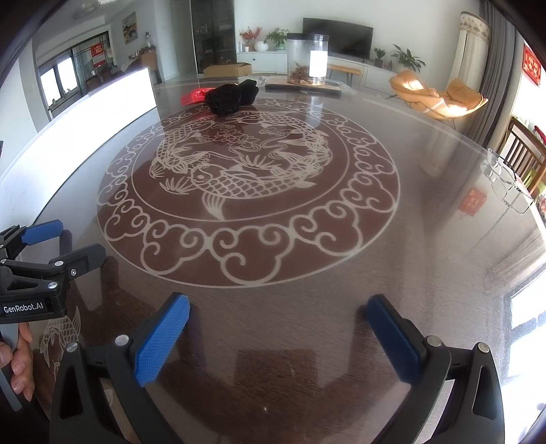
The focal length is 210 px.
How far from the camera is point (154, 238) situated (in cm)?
14.0

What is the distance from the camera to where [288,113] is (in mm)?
268

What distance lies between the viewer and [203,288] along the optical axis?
11.9cm

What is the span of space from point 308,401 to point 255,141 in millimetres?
235

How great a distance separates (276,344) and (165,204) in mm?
140

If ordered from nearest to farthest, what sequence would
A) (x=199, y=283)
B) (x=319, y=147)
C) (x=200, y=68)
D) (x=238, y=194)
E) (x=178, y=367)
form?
(x=178, y=367)
(x=199, y=283)
(x=238, y=194)
(x=319, y=147)
(x=200, y=68)

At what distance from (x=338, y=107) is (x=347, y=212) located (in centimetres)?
24.8

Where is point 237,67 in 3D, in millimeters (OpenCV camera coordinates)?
(-511, -2163, 2048)

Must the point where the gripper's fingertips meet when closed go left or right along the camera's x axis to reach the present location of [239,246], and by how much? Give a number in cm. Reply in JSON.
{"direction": "left", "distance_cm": 2.6}

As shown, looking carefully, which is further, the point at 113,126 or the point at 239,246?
the point at 113,126

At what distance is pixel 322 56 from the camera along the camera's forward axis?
0.297 metres

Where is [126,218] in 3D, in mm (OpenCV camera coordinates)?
(-135, -15, 153)

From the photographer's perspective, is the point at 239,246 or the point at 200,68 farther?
the point at 200,68

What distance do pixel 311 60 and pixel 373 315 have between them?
43.2 centimetres

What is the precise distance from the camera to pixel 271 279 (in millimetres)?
123

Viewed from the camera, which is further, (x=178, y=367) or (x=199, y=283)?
(x=199, y=283)

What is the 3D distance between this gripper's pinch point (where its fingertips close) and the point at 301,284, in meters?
0.017

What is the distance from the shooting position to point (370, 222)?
5.88 inches

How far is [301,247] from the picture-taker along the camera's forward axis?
136 millimetres

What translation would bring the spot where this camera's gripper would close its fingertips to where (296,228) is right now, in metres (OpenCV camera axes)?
(0.012, -0.041, 0.017)

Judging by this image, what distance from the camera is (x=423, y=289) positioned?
0.380 ft

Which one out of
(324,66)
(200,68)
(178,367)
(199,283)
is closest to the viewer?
(178,367)

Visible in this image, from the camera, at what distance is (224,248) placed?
0.136 meters

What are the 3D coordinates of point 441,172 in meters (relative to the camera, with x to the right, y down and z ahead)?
(0.212, -0.080, 0.201)

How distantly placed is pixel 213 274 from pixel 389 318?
0.102m

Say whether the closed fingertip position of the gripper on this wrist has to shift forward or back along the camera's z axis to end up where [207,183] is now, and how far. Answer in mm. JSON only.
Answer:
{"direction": "forward", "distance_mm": 45}

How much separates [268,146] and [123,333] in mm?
215
